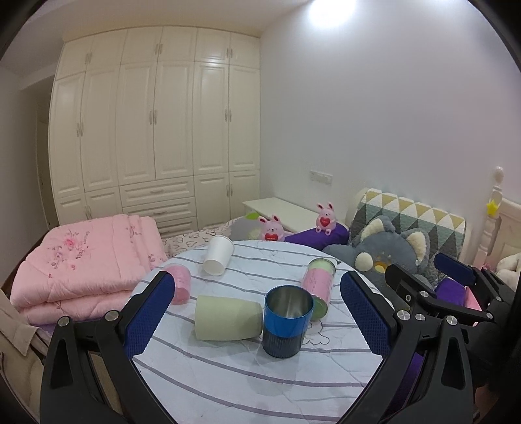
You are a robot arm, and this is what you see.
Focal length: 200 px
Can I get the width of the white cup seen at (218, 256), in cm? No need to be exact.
Around 6 cm across.
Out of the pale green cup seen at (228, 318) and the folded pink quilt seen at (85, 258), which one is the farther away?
The more distant is the folded pink quilt.
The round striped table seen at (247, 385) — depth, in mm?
About 202 mm from the camera.
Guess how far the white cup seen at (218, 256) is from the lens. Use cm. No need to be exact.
About 46 cm.
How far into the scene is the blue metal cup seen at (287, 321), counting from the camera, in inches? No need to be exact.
The camera is 9 in from the blue metal cup seen at (287, 321).
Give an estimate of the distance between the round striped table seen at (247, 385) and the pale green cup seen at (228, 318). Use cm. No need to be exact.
Roughly 11 cm.
